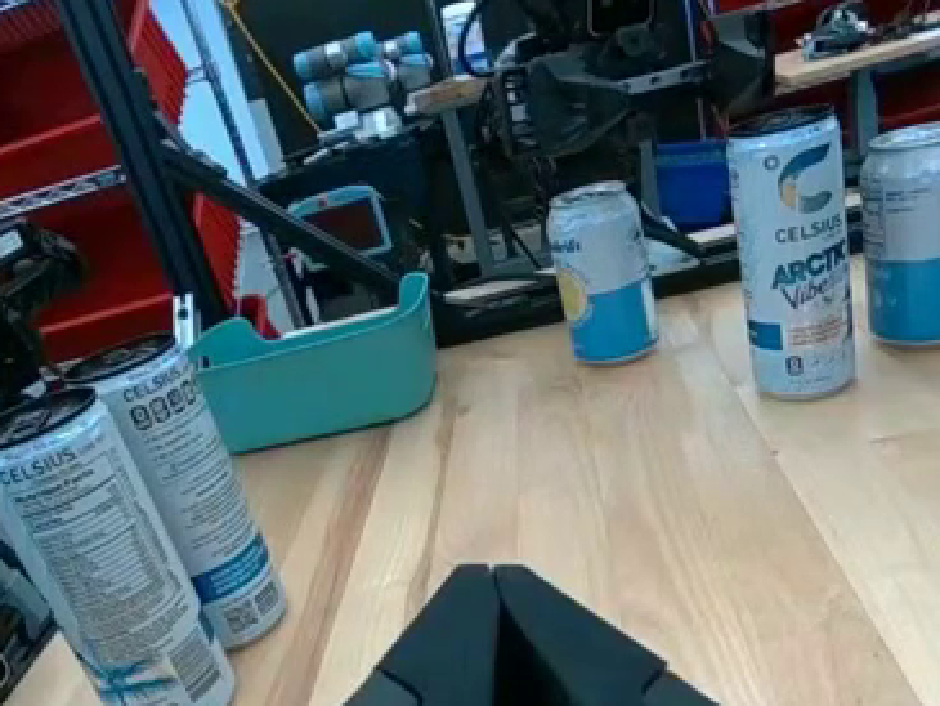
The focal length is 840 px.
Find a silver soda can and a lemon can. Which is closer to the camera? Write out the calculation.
Silver soda can: pixel (784, 148), depth ~ 43.2 cm
Lemon can: pixel (596, 225), depth ~ 57.7 cm
Compare the depths: 43.2 < 57.7
Closer: silver soda can
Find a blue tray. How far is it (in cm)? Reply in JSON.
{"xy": [333, 380], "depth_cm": 63.2}
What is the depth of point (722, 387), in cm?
54.0
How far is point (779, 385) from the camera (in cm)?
49.5
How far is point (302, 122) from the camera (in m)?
3.361
